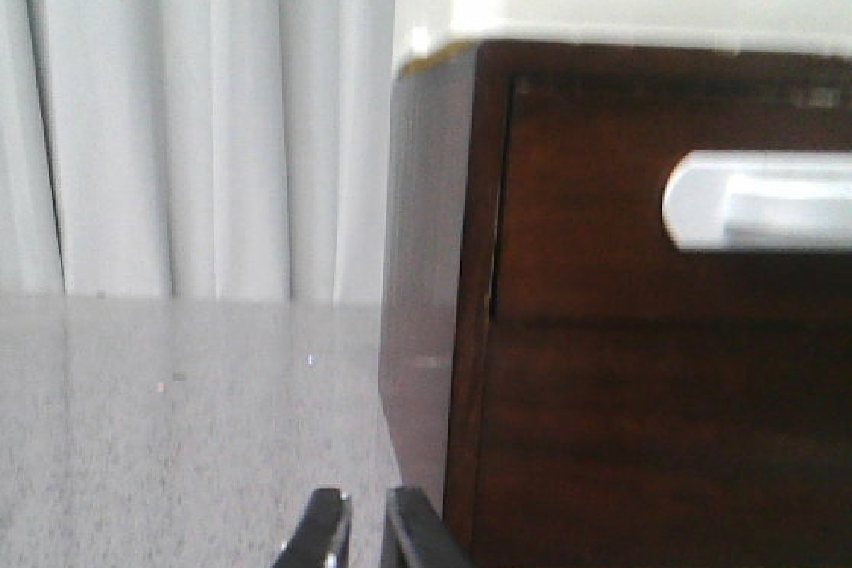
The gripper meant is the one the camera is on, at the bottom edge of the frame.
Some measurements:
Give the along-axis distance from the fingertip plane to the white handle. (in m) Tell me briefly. Roughly 0.153 m ahead of the tips.
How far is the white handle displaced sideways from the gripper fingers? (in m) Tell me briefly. Roughly 0.124 m to the right for the white handle.
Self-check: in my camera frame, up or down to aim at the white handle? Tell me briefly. Up, in the image.
